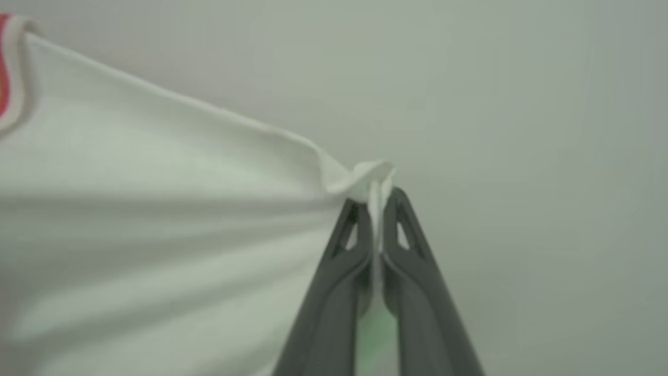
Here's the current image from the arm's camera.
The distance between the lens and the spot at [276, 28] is 18 centimeters.
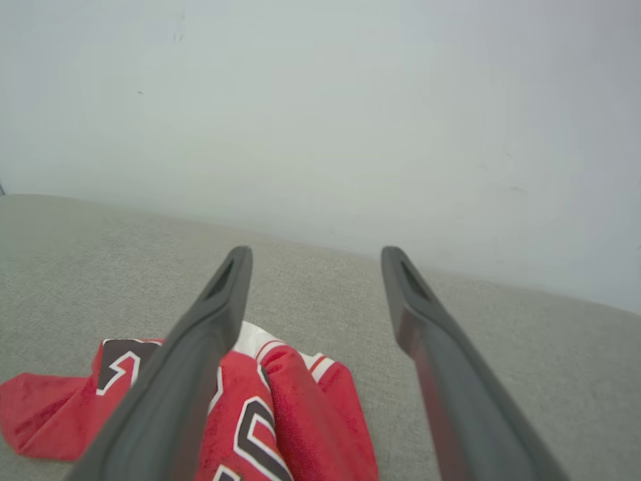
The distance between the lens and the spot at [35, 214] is 51 centimeters.
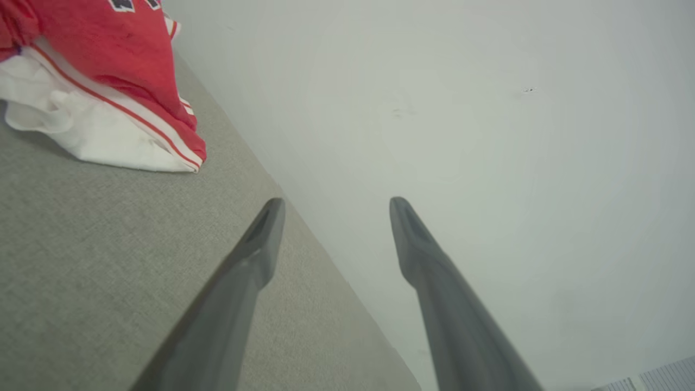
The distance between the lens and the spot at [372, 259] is 73 centimeters.
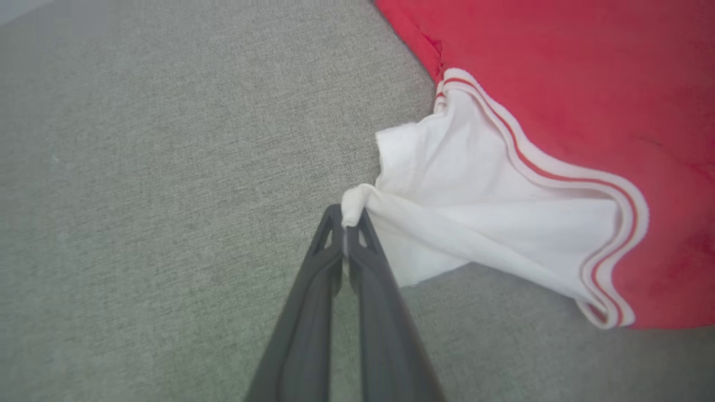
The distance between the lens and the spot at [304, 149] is 15 centimeters.
